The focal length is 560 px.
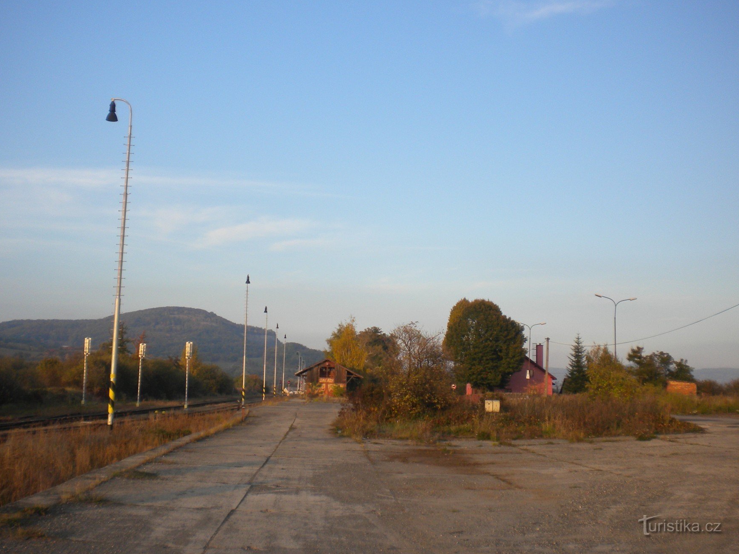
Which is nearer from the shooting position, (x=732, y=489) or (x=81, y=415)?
(x=732, y=489)

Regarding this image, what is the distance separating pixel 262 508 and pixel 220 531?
4.18 feet

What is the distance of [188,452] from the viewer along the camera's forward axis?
42.1ft

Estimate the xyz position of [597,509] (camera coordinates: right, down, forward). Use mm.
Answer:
(3257, 3333, 7952)

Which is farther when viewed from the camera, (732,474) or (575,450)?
(575,450)

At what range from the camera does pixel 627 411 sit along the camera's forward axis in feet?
70.3

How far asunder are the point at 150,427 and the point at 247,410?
39.6 feet

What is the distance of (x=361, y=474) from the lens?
423 inches

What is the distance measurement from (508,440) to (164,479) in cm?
1140

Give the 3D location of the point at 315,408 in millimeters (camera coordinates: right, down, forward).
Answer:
(-3629, 8870, 37718)

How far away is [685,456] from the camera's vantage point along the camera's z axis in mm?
13667

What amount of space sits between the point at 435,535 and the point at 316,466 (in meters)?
5.50

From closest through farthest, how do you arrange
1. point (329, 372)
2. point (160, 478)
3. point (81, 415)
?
point (160, 478) < point (81, 415) < point (329, 372)

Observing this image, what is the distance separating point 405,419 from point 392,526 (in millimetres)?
14257

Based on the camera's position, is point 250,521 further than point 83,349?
No

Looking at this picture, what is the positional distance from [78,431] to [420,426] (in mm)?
10116

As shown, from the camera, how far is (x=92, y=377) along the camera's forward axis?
44.8 m

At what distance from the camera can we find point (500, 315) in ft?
213

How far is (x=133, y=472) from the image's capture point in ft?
31.4

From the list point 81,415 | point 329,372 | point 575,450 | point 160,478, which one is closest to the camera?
point 160,478

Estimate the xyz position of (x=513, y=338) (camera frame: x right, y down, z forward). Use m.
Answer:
(16.75, 7.21, 64.82)

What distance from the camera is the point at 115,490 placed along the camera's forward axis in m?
8.05

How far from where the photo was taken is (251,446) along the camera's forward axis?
14735 millimetres
